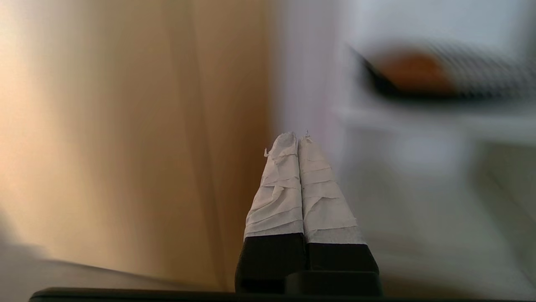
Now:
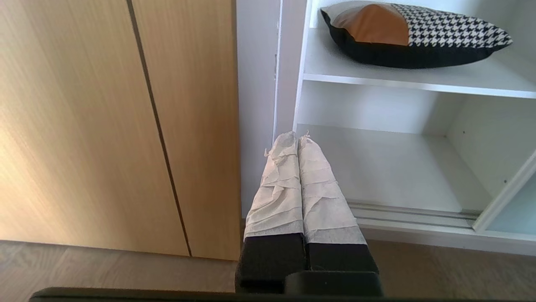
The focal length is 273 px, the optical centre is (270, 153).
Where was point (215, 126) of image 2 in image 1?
[254, 164]
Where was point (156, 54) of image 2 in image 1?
[204, 99]
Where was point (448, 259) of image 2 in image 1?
out of view
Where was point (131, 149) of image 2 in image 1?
[176, 182]
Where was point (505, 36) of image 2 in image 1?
out of view
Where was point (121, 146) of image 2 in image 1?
[167, 180]
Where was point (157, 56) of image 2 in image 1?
[204, 101]
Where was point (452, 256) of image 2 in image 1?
out of view
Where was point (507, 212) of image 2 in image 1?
out of view
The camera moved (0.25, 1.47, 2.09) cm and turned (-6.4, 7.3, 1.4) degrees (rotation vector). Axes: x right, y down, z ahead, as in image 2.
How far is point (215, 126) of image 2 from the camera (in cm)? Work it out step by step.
Match in image 1: (254, 164)
Lens distortion: small
Corrected for the turn = (254, 164) rotated by (6.4, -7.3, -1.4) degrees = (218, 134)
Parallax in y = 134 - 126 = 8 px, too small to triangulate
Estimated depth ≈ 56.2 cm
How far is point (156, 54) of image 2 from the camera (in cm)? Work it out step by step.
Match in image 1: (204, 99)
Lens distortion: small
Corrected for the turn = (204, 99) rotated by (6.4, -7.3, -1.4) degrees = (161, 66)
Parallax in y = 66 - 54 = 12 px
Pixels from centre = 66 - 153 = -87 px
Depth = (focal length · move down - pixels from centre · move ahead) / parallax = (273 · 1.47 - (-87) · 2.09) / 12 = (401.31 - (-181.83)) / 12 = 583.14 / 12 = 48.6 cm
